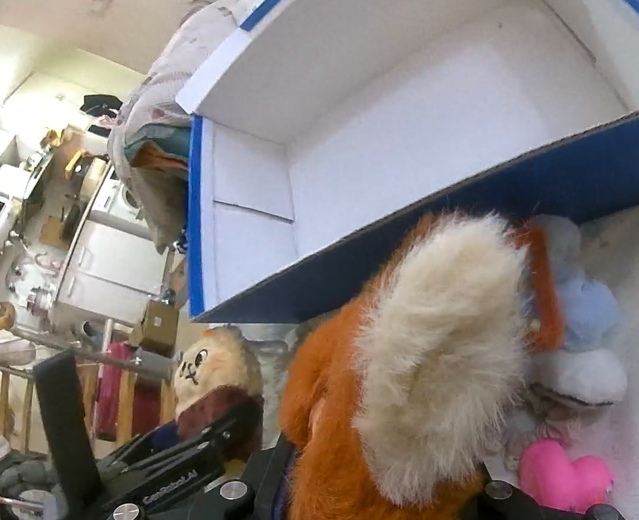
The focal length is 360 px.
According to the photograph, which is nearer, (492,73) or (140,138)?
(492,73)

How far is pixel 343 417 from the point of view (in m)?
0.07

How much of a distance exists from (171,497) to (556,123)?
0.31 meters

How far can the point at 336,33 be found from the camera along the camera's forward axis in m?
0.27

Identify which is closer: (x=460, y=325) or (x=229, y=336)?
(x=460, y=325)

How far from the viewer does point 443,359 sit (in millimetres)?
63

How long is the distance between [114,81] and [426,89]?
392.5cm

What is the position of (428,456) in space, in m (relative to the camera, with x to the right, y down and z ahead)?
(0.021, 0.039, 0.062)

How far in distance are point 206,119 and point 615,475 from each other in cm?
41.9

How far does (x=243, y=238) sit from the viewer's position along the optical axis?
32.0 centimetres

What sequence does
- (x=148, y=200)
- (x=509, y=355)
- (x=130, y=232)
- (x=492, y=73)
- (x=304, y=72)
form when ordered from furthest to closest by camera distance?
(x=130, y=232), (x=148, y=200), (x=304, y=72), (x=492, y=73), (x=509, y=355)

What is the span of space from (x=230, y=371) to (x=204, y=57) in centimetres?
73.3

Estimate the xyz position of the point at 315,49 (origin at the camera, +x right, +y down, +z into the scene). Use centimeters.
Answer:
(-1.0, -18.6, 28.1)

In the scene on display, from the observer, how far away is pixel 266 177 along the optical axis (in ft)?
1.22

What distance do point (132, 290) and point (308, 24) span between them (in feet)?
8.65

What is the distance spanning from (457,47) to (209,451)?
34.6 cm

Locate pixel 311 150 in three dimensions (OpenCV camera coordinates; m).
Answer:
(-0.011, -0.116, 0.372)

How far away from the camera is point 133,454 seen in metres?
0.21

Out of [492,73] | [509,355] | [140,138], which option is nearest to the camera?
[509,355]

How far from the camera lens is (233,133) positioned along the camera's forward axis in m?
0.36

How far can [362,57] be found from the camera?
0.29 meters

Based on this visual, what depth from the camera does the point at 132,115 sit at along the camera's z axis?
0.58 meters

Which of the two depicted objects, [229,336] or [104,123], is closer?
[229,336]
